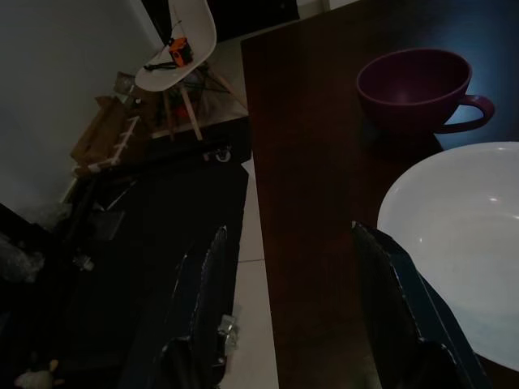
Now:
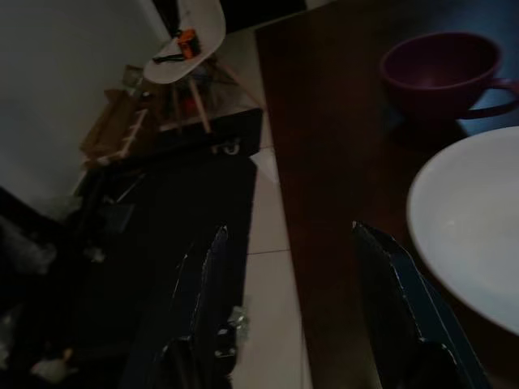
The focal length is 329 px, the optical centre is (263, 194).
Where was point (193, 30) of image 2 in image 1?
[185, 38]
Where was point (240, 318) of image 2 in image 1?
[229, 327]
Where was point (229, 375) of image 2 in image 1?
[218, 385]
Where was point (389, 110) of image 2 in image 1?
[368, 123]
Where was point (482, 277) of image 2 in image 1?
[450, 291]
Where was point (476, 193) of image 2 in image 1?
[447, 207]
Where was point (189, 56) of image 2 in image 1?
[180, 64]
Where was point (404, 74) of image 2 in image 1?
[381, 88]
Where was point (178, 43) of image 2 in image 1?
[169, 51]
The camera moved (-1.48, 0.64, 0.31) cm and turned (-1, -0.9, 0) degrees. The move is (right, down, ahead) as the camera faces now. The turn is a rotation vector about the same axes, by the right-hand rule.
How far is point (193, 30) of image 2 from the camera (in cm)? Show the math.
In image 1: (185, 38)
Lens distortion: small
Without the rotation = (185, 38) rotated by (1, 0.9, 0) degrees = (190, 31)
Parallax in x = 190 - 193 = -3 px, too small to triangulate
Depth by eye ≈ 124.9 cm
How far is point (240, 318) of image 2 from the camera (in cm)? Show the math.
In image 1: (229, 327)
Lens distortion: small
Without the rotation = (229, 327) rotated by (1, 0.9, 0) degrees = (234, 320)
Parallax in x = 234 - 240 = -6 px, too small to triangulate
Depth by eye ≈ 81.7 cm
